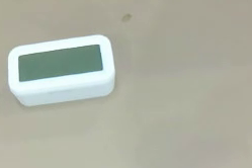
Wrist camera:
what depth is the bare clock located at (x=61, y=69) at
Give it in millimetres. Around 419mm.
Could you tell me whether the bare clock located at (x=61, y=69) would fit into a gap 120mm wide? Yes.
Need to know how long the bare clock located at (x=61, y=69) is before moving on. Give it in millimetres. Around 124mm, longest side.
